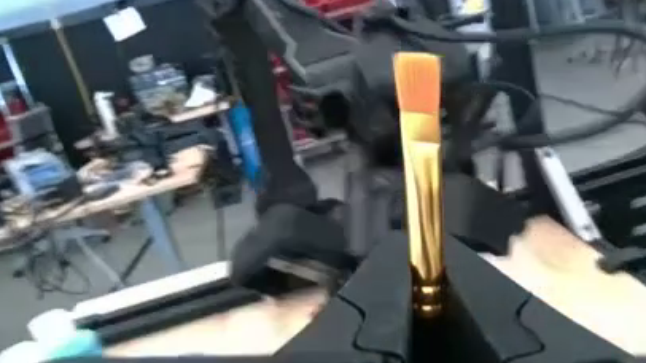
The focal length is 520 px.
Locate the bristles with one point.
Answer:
(417,83)

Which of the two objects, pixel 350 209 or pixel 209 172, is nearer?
pixel 350 209

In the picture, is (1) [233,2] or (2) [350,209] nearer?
(2) [350,209]

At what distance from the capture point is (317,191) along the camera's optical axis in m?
0.68

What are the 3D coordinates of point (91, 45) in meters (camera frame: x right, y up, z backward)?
(-1.835, 1.088, -4.267)

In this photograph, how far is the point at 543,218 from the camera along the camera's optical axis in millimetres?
723

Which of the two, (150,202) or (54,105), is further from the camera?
(54,105)

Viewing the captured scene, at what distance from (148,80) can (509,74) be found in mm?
3863

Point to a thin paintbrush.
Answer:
[416,182]

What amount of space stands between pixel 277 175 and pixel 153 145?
1585 millimetres

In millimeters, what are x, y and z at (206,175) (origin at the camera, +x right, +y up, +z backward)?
(-467, 23, -2141)

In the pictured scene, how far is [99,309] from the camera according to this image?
0.85 meters

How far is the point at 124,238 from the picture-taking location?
3872 mm

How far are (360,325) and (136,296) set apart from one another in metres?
0.86

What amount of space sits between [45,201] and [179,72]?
2331 millimetres

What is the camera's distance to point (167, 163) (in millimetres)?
2163

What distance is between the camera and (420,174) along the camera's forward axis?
9.6 cm

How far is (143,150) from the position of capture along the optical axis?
214.2 centimetres

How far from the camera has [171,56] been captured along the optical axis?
435.6 centimetres
